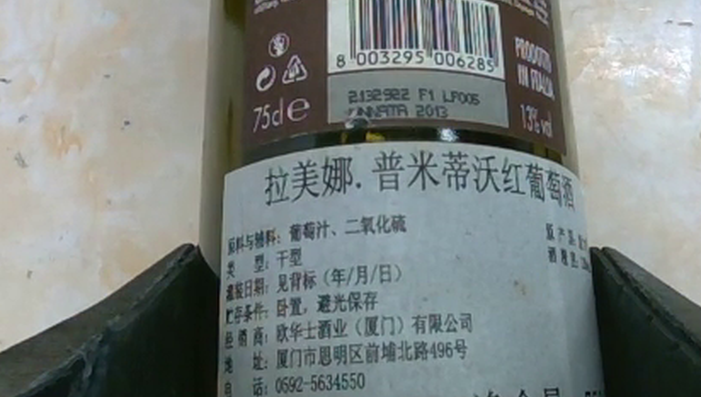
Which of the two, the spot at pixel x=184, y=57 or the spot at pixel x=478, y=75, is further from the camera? The spot at pixel x=184, y=57.
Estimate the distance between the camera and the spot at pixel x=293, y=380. Around 105 mm.
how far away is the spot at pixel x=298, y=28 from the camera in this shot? Around 121 mm.
